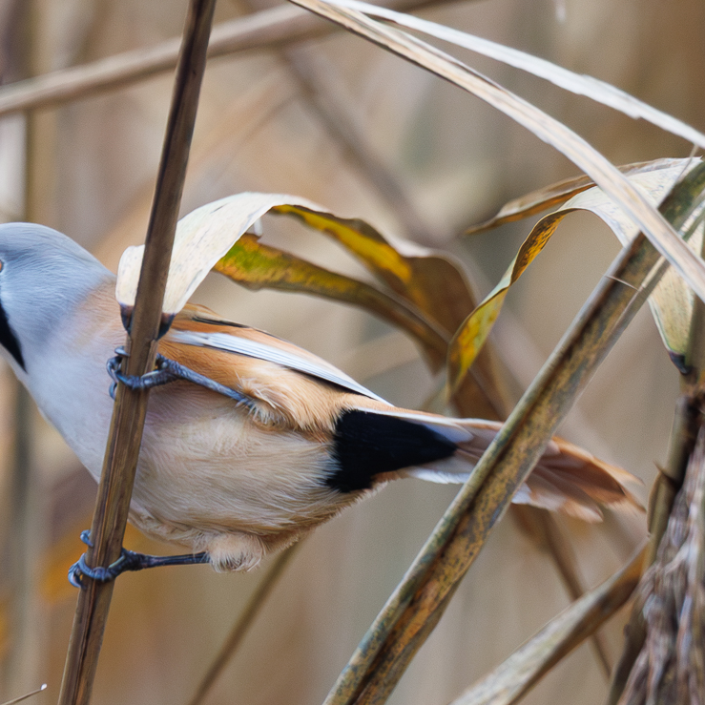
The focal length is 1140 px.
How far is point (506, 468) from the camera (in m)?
0.173
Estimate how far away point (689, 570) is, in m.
0.166
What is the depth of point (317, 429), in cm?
22.8
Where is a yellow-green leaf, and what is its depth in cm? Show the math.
Pixel: (350, 234)
Edges: (128, 248), (463, 275)
Apparent span = √((463 - 128)² + (275 - 248)²) = 336 px
True span ≈ 6.0 cm
Distance from the camera = focal length × true span / apparent span = 1140 × 6.0 / 336 = 20.4 cm
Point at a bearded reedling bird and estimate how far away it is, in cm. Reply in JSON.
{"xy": [215, 409], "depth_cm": 22.9}
